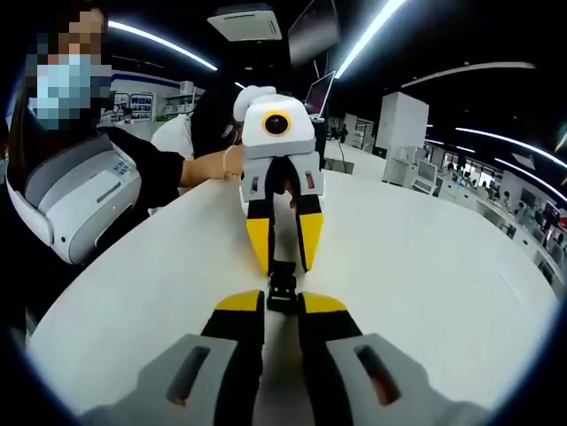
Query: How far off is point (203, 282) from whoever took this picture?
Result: ~13.9 centimetres
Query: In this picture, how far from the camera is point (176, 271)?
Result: ~14.2 centimetres
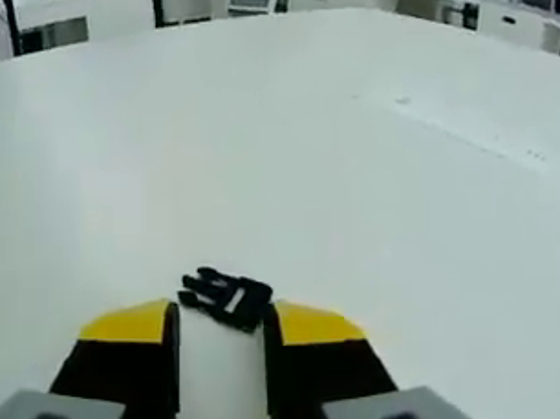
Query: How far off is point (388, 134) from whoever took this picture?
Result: ~30.2 centimetres
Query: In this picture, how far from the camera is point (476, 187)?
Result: ~24.0 centimetres
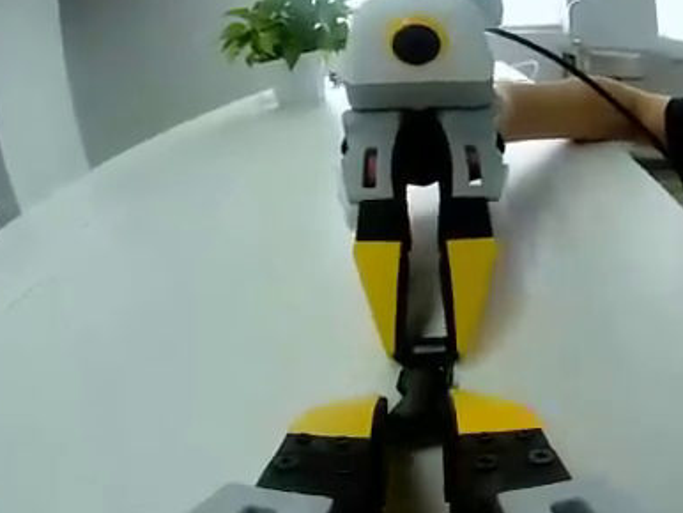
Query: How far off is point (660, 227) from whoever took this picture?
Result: ~17.9 centimetres
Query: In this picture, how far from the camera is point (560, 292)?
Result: ~16.1 centimetres
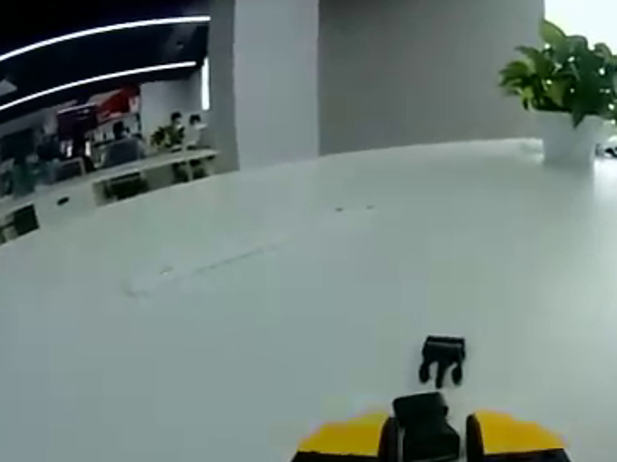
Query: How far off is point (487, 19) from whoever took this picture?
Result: ~200.0 centimetres
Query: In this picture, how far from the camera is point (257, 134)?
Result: ~276.7 centimetres
